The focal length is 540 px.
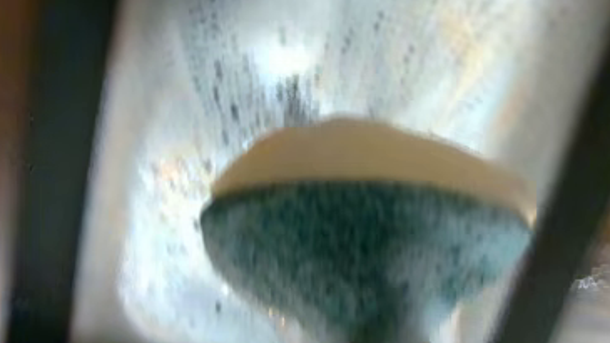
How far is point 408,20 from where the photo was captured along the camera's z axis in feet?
0.676

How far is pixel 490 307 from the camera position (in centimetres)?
23.4

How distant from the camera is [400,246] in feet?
0.257

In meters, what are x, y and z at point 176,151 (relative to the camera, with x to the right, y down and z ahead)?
(-0.053, -0.009, 0.237)

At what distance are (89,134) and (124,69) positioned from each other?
3.3 cm

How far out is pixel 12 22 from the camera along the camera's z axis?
237 millimetres

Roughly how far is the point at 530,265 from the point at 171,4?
18.5 cm

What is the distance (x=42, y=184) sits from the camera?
25.3 cm

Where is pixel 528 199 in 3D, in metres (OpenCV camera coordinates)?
(0.094, 0.012, 0.218)

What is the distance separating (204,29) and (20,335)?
0.533 ft

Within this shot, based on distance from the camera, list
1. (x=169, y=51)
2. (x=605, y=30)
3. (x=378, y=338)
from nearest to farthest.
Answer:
(x=378, y=338) → (x=605, y=30) → (x=169, y=51)

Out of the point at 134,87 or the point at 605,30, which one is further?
the point at 134,87

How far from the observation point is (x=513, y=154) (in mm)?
213

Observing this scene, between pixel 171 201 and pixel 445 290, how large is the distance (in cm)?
18.2

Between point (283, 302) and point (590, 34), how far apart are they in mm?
177

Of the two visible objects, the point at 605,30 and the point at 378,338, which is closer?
the point at 378,338

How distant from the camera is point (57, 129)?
0.805 ft

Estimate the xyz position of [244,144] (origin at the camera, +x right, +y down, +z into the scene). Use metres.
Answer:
(-0.024, -0.011, 0.232)

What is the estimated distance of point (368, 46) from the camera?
0.211m

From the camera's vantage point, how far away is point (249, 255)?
0.087 meters

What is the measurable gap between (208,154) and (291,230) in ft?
0.521

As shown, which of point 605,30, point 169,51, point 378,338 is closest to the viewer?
point 378,338
